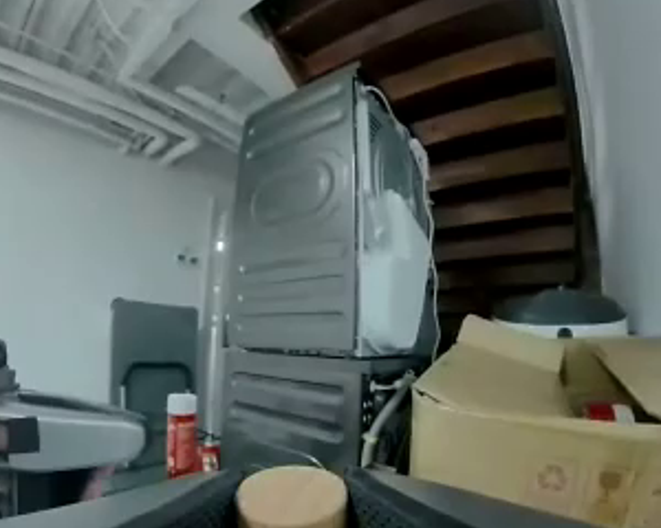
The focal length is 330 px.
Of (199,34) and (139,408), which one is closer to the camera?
(199,34)

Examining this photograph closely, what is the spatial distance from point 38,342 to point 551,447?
2283mm

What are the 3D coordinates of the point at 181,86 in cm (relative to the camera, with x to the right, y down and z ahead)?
(-82.6, -103.1, 170.4)

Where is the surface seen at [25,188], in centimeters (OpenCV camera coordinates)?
(-184.2, -51.9, 157.1)

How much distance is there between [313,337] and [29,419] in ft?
2.39

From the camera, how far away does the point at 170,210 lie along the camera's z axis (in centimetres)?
239.5

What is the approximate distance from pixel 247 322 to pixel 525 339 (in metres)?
0.77

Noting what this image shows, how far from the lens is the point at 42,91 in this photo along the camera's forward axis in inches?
58.19

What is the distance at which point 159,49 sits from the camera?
4.894 feet

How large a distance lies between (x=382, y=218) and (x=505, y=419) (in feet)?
2.18

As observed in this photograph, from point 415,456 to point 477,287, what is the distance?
206.9 centimetres

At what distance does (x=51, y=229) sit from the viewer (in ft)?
5.50

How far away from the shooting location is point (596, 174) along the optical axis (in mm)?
1646

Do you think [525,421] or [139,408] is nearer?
[525,421]

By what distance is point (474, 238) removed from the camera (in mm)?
2143

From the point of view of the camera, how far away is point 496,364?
0.70 metres

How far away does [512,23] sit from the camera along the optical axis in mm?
1243

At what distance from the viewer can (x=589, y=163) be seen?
172.0 centimetres

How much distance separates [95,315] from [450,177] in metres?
2.31

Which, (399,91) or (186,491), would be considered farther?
(399,91)

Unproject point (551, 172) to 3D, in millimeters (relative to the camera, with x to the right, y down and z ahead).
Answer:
(1165, -500, 1591)

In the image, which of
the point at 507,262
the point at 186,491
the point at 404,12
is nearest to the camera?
the point at 186,491

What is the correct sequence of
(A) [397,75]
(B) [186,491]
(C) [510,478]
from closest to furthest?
1. (B) [186,491]
2. (C) [510,478]
3. (A) [397,75]
